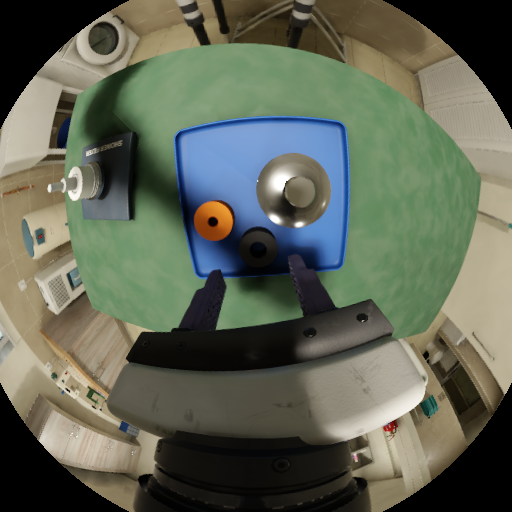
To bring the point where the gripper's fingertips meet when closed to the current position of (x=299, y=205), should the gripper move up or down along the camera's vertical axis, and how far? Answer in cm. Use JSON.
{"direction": "up", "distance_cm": 4.6}

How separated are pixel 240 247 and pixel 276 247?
1.64 inches

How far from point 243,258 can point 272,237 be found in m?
0.043

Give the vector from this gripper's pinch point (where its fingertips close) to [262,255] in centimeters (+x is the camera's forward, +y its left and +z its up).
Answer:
(5.4, -0.8, 1.5)

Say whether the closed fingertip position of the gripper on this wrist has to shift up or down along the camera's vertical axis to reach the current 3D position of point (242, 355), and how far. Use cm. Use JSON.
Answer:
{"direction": "down", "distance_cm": 1.9}

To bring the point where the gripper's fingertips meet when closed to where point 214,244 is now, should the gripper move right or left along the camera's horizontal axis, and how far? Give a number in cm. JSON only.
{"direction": "left", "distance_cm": 5.4}

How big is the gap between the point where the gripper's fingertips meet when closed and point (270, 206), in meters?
0.061

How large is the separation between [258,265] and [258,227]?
0.046 metres

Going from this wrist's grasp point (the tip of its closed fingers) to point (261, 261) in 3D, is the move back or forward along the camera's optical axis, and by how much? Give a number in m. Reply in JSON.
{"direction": "forward", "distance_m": 0.054}

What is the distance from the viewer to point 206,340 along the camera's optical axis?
6.0 cm

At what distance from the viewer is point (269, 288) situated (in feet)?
0.827

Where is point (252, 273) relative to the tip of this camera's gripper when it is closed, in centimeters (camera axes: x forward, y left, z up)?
(7.9, 0.5, -0.9)

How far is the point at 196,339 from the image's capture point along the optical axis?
61mm

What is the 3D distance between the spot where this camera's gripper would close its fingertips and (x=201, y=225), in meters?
0.087

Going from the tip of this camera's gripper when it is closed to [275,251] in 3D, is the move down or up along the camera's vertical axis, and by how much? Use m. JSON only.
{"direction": "up", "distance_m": 0.020}

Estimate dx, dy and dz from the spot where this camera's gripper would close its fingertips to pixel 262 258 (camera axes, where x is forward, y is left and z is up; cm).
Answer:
(5.2, -0.8, 1.1)

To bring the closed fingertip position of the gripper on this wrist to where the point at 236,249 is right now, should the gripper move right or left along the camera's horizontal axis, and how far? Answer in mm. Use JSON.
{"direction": "left", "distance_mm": 25}

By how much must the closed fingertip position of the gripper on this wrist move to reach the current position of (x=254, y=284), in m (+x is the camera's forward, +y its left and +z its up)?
(0.097, 0.002, -0.027)

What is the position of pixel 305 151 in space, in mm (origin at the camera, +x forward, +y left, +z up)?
(172, -59, 124)

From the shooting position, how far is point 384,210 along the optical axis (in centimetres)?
19.9
